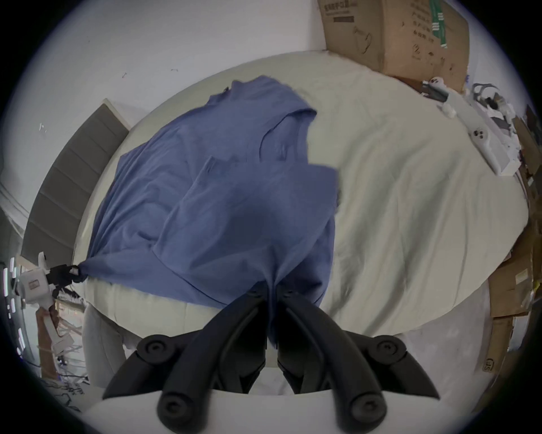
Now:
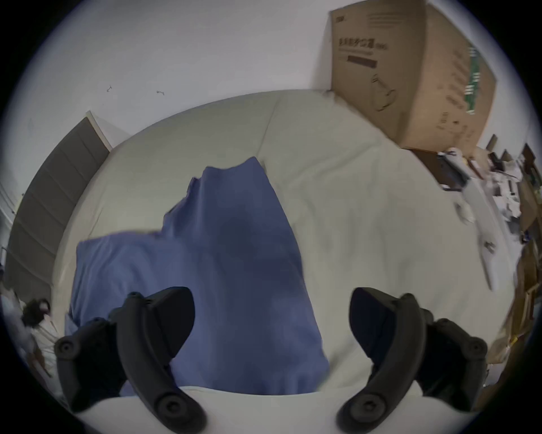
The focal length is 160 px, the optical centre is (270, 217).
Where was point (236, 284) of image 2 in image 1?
[260, 123]
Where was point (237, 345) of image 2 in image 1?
[261, 152]
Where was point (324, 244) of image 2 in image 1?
[320, 102]
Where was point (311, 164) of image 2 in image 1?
[308, 78]
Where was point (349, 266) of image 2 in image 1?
[340, 109]
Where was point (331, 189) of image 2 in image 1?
[323, 85]
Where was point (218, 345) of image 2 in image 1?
[245, 156]
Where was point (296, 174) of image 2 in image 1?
[297, 82]
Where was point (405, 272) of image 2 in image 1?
[390, 116]
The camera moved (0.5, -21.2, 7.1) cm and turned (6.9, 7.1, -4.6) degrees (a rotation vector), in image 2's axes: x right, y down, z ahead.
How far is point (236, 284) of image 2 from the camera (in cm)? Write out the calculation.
Match in image 1: (260, 123)
Lens distortion: too large to triangulate
Estimated depth ≈ 18.2 cm
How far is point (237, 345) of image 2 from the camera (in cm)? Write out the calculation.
Match in image 1: (261, 152)
Lens distortion: too large to triangulate
Estimated depth ≈ 14.2 cm
